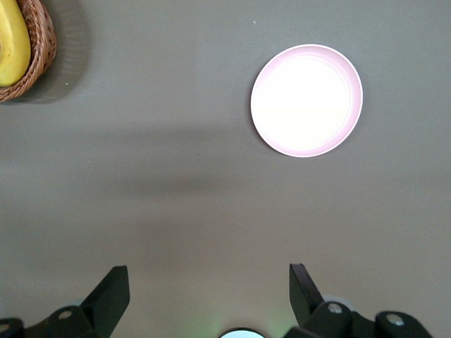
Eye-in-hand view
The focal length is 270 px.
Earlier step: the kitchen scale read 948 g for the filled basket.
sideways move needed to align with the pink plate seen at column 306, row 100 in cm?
15.9 cm to the right
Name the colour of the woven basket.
brown
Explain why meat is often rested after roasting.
Resting lets the juices settle back through the meat so fewer run out when it is carved.
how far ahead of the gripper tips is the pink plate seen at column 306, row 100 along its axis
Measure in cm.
35.0 cm
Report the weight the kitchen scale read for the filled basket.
The scale read 948 g for the filled basket.
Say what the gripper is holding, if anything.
nothing
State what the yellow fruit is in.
a woven basket
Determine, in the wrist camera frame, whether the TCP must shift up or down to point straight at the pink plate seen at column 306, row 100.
Up
